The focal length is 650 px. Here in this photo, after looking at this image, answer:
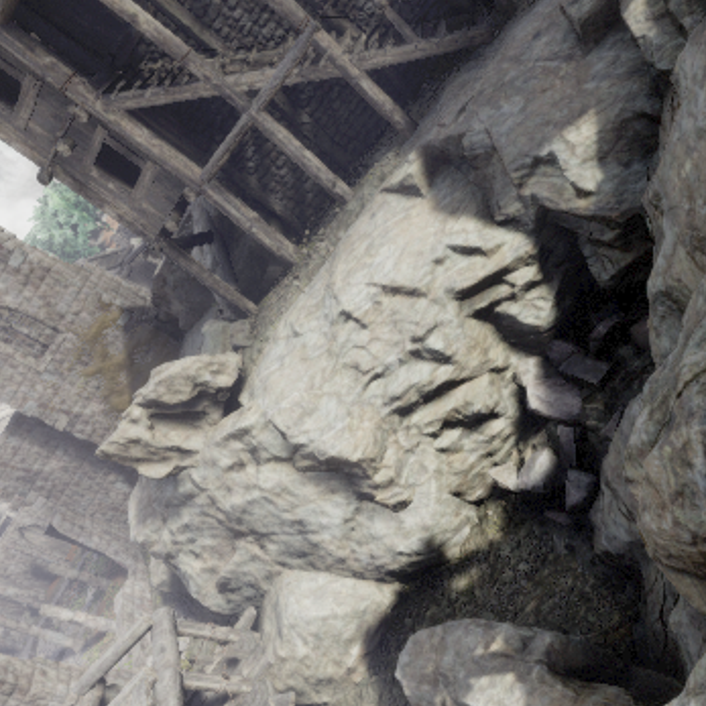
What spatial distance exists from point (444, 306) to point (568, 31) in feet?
19.0

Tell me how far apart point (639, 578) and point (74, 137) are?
654 inches

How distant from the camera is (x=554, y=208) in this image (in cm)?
1308

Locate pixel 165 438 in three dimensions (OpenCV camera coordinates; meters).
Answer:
(-4.60, 2.30, 17.58)

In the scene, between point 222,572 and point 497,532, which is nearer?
point 497,532

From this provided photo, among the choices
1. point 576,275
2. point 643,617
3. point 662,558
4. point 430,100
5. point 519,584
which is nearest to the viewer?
point 662,558

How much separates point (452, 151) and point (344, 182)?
4.94 m

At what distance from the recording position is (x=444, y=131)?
50.9ft

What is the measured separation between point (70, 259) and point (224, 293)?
73995mm

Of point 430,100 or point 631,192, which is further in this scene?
point 430,100

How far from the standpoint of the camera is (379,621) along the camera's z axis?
620 inches

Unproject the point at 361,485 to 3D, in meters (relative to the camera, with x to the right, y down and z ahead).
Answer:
(0.25, 3.19, 15.40)

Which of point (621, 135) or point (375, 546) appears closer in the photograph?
point (621, 135)

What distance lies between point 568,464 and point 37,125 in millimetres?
14954

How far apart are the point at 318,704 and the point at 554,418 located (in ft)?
32.7

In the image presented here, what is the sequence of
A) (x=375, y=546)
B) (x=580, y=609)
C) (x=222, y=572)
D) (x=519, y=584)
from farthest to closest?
(x=222, y=572) > (x=375, y=546) > (x=519, y=584) > (x=580, y=609)

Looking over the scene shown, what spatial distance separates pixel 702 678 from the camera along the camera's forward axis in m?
3.65

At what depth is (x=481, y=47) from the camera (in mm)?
16076

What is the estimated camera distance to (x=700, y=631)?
23.6ft

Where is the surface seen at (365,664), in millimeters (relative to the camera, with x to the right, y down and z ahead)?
(311, 7950, 15866)

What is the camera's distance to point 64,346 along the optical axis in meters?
30.3

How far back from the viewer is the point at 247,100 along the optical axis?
17.1 meters

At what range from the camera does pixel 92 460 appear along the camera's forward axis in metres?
33.1
